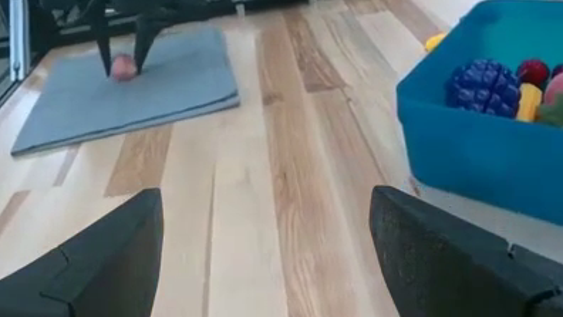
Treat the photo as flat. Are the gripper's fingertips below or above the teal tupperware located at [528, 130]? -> Below
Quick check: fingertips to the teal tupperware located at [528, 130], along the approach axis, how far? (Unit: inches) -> 4.9in
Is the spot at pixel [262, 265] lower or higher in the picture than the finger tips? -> Lower
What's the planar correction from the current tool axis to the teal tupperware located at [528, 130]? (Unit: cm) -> Right by 14.7cm and down by 3.0cm
